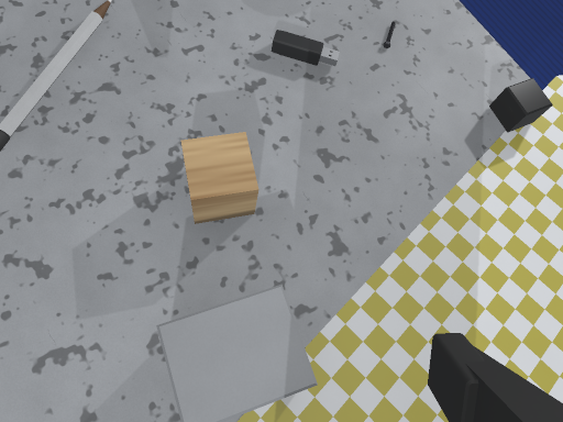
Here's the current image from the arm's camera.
Aiming the tool tip at the cube at (520,104) without moving forward requires 7.0in to the right and 2.1in up.
Laterally, the plug at (302,48) lies away from the gripper tips by 1.6in to the right.
Lining the jaws up with the pencil at (51,74) requires a translation of 4.6in to the left and 2.9in up.
The cube at (220,177) sits 5.5in from the gripper's fingertips.
Centering the claw on the bolt at (389,35) means moving it 4.1in to the right and 4.0in up.
